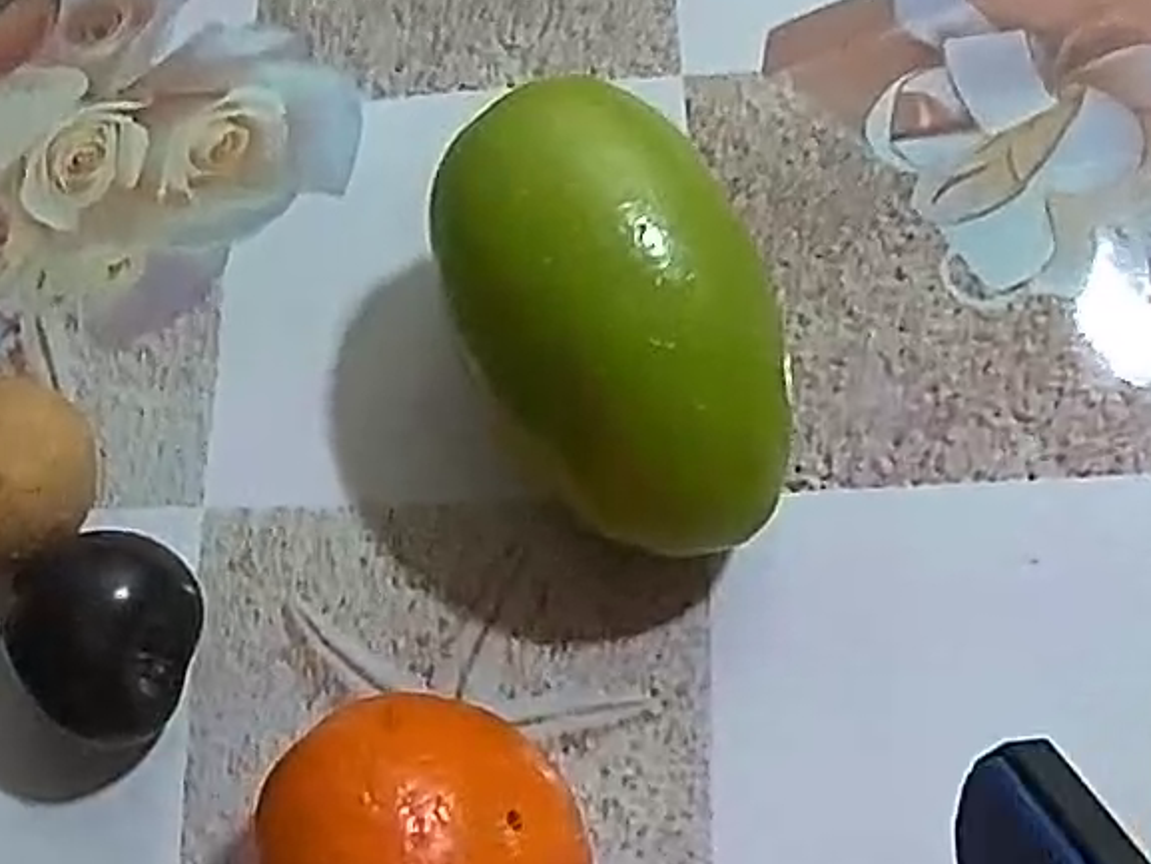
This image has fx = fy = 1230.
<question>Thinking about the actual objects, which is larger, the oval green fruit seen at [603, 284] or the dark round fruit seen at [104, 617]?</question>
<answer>oval green fruit</answer>
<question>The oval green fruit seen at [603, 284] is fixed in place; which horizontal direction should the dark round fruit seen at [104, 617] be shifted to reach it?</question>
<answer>right</answer>
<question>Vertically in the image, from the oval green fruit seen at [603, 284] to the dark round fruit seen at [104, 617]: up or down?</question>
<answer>down</answer>
